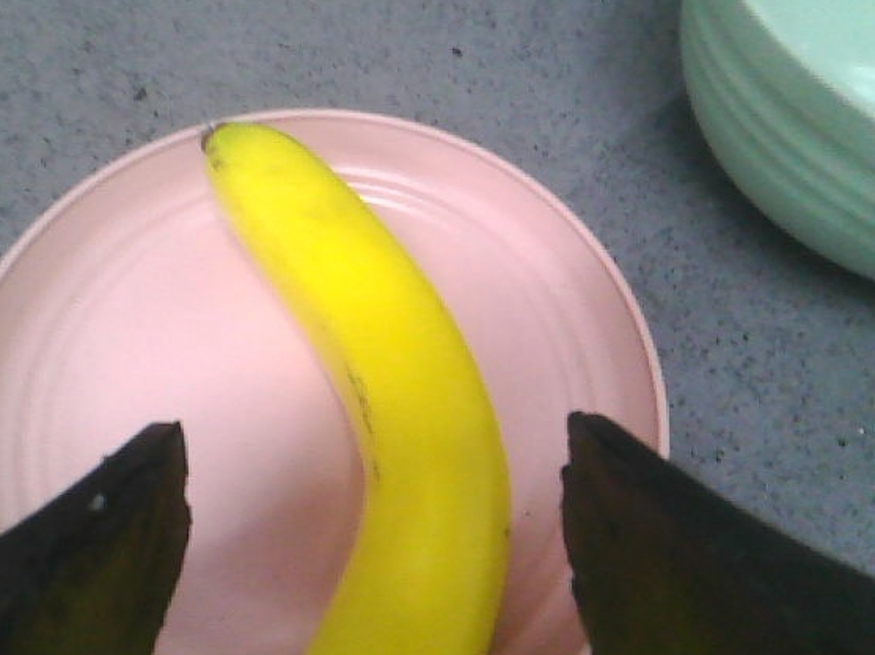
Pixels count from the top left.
Suppose the image is cut in two down the middle and only the left piece is saved. Is the part of the bowl seen at (797,80) in the saved piece?

no

Measuring sideways from the bowl seen at (797,80), which edge of the frame, left or right, could a ruler reach in the shortest distance?

right

